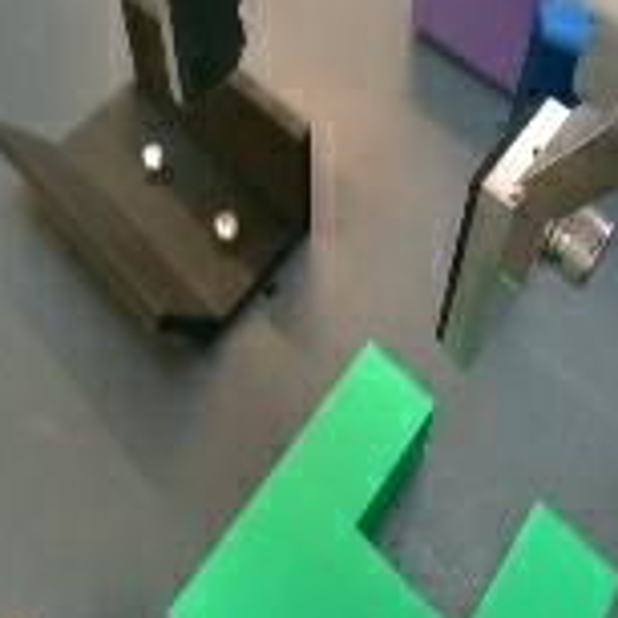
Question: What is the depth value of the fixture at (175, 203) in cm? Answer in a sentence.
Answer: The depth of the fixture at (175, 203) is 29.4 centimeters.

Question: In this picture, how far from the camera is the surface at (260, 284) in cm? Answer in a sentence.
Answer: Seen from the camera, the surface at (260, 284) lies at a depth of 28.0 centimeters.

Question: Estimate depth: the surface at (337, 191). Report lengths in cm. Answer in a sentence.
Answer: In camera coordinates, the surface at (337, 191) has a depth of 30.6 centimeters.

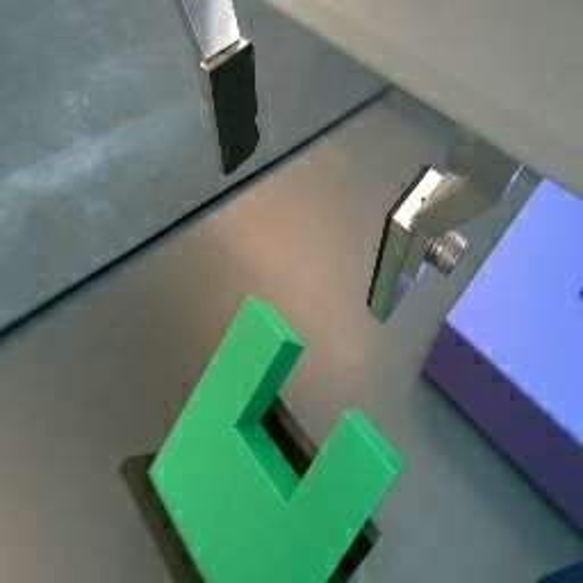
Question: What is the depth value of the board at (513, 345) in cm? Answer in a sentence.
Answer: The depth of the board at (513, 345) is 24.3 centimeters.

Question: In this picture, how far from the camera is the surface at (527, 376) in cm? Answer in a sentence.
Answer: Seen from the camera, the surface at (527, 376) lies at a depth of 23.1 centimeters.

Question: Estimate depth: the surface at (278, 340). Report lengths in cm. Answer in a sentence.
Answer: In camera coordinates, the surface at (278, 340) has a depth of 18.4 centimeters.

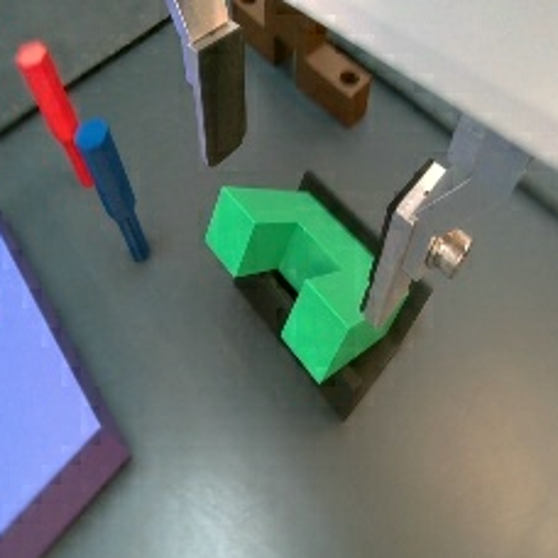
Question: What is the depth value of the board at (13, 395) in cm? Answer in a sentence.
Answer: The depth of the board at (13, 395) is 22.1 centimeters.

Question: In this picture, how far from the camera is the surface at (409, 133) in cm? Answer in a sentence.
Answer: Seen from the camera, the surface at (409, 133) lies at a depth of 38.0 centimeters.

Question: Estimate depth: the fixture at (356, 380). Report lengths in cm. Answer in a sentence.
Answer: In camera coordinates, the fixture at (356, 380) has a depth of 22.8 centimeters.

